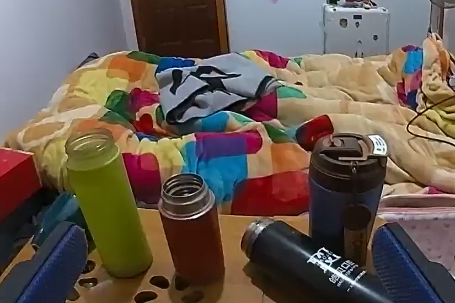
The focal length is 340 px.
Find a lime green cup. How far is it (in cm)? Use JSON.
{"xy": [108, 203], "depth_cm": 33.9}
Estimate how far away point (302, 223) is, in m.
0.458
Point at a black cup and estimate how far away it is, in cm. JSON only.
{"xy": [325, 287], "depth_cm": 29.7}
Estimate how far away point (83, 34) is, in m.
2.303
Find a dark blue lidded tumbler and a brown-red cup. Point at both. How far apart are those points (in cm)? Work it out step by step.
Dark blue lidded tumbler: at (344, 193), depth: about 31.5 cm
Brown-red cup: at (190, 230), depth: about 33.3 cm
Difference across the image: about 15.6 cm
Depth difference = 33.3 - 31.5 = 1.8 cm
Straight-line distance = sqrt(difference across the image^2 + depth difference^2) = sqrt(15.6^2 + 1.8^2) = 15.7 cm
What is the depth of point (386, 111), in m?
0.836
